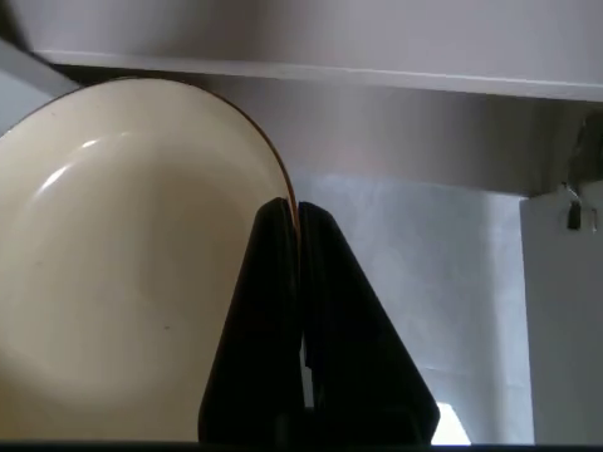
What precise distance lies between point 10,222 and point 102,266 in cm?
4.0

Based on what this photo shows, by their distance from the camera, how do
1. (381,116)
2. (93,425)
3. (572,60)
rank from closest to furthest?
(93,425), (572,60), (381,116)

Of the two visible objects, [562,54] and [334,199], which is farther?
[334,199]

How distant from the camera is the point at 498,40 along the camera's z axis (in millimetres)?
189

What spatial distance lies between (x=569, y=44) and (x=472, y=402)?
0.48 metres

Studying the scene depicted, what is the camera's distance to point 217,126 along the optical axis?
0.14m

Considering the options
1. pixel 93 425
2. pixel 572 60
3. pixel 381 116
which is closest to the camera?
pixel 93 425

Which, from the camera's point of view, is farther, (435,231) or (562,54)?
(435,231)

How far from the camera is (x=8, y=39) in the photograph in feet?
0.74

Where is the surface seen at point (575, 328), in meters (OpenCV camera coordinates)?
(0.213, 0.080, 0.336)

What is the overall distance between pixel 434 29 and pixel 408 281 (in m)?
0.40

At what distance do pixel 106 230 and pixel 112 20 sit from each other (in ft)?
0.46

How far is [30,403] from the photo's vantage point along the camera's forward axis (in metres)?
0.13

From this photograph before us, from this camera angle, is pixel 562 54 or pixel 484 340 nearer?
pixel 562 54

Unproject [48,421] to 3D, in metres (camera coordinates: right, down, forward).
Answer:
(-0.086, 0.067, 0.130)

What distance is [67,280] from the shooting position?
146 millimetres

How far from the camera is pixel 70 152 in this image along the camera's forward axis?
15.0 centimetres

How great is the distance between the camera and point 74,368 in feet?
0.46

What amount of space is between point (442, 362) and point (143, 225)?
1.631 feet

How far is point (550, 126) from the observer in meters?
0.40

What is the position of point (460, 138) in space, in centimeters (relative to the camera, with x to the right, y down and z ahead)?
(16.3, -9.1, 43.7)

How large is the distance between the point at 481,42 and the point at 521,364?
1.531 feet

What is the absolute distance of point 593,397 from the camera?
0.32 m
